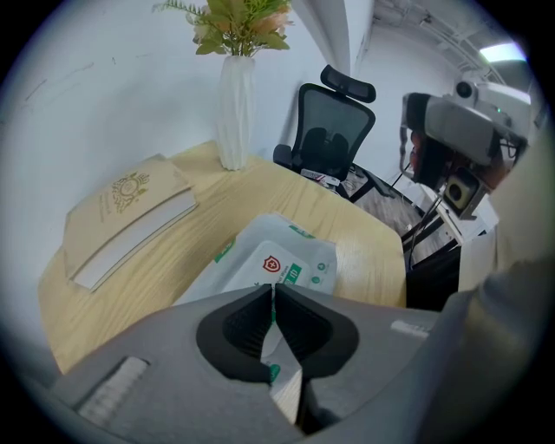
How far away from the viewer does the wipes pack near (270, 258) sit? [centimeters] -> about 12.4 cm
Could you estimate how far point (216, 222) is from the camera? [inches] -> about 7.3 in
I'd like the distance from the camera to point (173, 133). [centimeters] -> about 23.1 cm
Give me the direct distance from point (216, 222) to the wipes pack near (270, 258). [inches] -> about 4.3 in
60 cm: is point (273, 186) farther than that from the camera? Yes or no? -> no
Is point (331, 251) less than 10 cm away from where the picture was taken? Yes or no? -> no
